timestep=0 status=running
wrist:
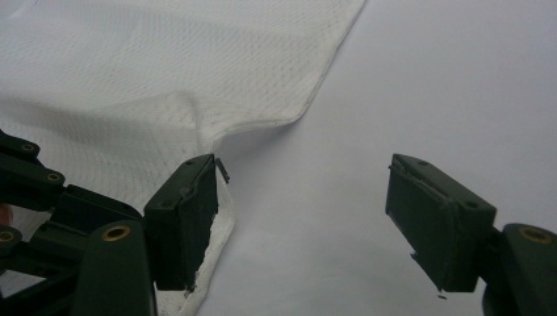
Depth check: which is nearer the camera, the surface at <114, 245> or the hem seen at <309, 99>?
The surface at <114, 245>.
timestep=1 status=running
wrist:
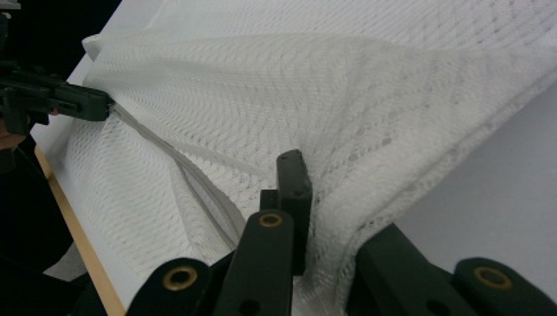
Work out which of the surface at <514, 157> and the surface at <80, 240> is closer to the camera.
The surface at <514, 157>.
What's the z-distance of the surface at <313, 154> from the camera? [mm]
135 millimetres.
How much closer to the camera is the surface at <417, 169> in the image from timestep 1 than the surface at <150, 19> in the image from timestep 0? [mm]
189 millimetres.
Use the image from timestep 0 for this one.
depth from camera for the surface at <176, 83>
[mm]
229 millimetres.
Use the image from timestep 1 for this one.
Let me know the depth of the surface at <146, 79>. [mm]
267 millimetres.
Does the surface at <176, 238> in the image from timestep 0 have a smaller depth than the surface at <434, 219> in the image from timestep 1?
Yes.
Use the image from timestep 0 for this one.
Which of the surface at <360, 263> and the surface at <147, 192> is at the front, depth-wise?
The surface at <360, 263>.
